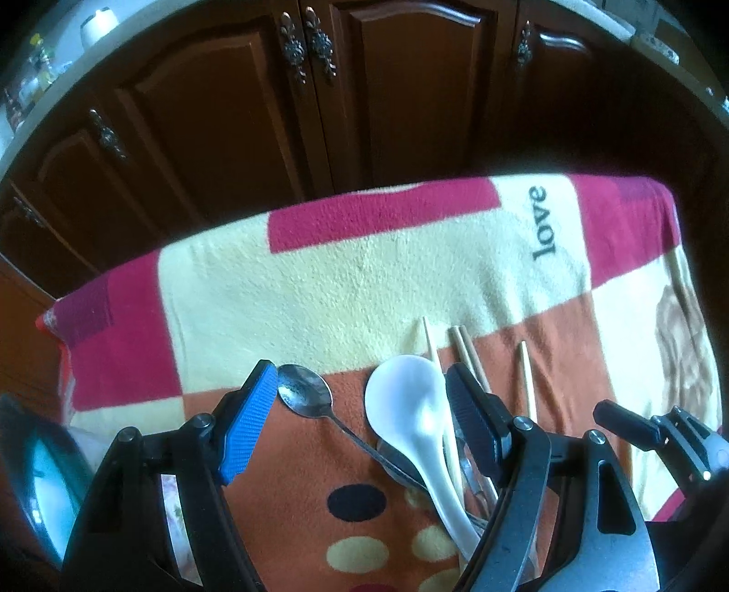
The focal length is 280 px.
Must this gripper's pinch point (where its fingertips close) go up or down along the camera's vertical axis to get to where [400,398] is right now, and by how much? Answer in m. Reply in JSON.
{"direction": "down", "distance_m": 0.026}

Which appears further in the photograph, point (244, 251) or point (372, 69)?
point (372, 69)

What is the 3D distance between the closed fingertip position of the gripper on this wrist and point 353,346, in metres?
0.05

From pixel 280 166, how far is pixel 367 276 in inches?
18.96

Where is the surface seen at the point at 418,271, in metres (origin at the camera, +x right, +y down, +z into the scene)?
(0.038, -0.018, 0.180)

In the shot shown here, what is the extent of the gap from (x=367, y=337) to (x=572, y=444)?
0.14 m

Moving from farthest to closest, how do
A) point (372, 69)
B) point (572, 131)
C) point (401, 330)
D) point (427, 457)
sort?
point (572, 131), point (372, 69), point (401, 330), point (427, 457)

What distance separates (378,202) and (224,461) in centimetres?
16.4

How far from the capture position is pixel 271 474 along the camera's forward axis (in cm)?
15.5

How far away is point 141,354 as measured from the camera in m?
0.18

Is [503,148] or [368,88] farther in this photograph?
[503,148]

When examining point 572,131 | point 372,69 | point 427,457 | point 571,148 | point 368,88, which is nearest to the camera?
point 427,457

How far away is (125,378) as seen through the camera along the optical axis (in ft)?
0.58

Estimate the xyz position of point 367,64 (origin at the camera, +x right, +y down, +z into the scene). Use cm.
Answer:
(1.3, -41.0, 36.6)

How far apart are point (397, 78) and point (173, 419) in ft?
1.94

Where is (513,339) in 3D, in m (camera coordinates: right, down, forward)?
(0.109, 0.030, 0.178)

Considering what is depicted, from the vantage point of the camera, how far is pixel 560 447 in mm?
60

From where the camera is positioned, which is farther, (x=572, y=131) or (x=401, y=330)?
(x=572, y=131)

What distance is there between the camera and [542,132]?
20.25 inches

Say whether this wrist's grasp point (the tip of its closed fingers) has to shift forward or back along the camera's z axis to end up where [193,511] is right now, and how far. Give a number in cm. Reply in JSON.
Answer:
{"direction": "back", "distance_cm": 9.0}

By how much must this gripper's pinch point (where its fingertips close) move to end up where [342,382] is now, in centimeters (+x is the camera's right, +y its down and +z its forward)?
(-1.1, 2.1, 4.9)

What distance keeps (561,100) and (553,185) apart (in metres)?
0.57

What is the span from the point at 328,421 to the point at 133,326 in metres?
0.18

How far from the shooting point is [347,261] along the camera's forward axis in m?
0.18

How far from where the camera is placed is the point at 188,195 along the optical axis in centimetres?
52.8

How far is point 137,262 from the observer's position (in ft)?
0.57

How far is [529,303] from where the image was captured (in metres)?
0.18
